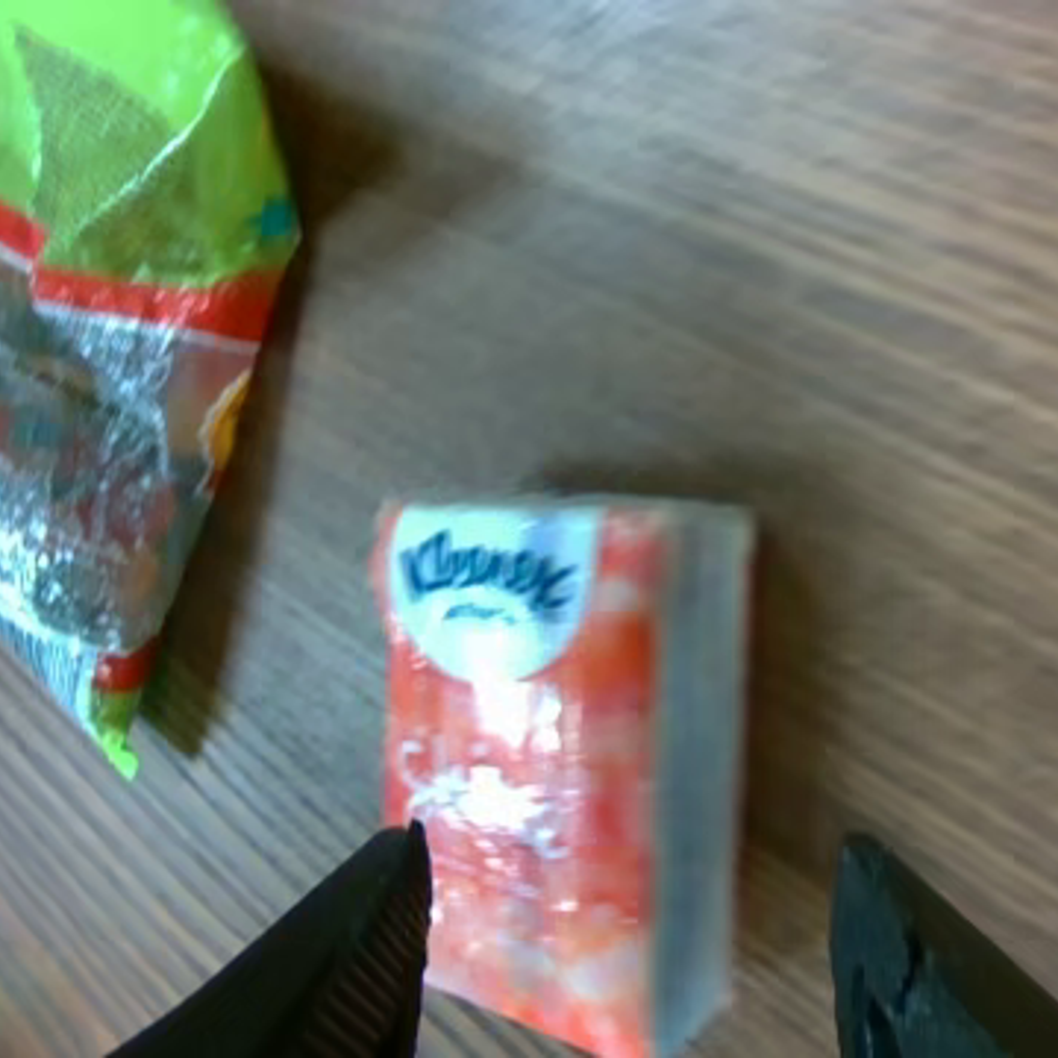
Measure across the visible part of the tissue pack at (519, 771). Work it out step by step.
True size: about 5.2 cm
Endpoints: (385, 765), (743, 782)
Apparent size = sqrt((743 - 385)^2 + (782 - 765)^2) = 358 px
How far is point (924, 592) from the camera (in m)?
0.132
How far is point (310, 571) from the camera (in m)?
0.185
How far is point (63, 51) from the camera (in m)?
0.169
